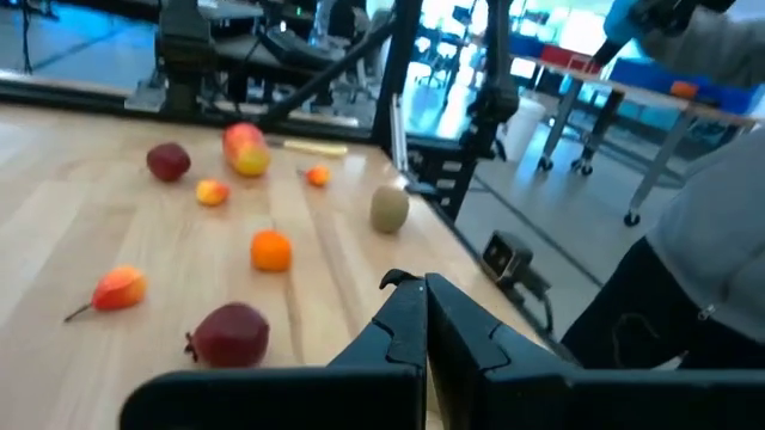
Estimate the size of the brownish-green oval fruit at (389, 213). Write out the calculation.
True size ≈ 5.9 cm
Edges: (389, 186), (389, 233)
Size in the image = 233 − 186 = 47 px
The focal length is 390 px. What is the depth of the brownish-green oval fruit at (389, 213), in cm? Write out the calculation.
Distance = focal length × true size ÷ size in the image = 390 × 5.9 ÷ 47 = 49.0 cm
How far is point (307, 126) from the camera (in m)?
0.751
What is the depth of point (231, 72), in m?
1.008
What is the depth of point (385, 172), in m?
0.672
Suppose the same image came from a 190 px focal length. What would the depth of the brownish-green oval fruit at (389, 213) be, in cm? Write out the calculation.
Distance = focal length × true size ÷ size in the image = 190 × 5.9 ÷ 47 = 23.9 cm
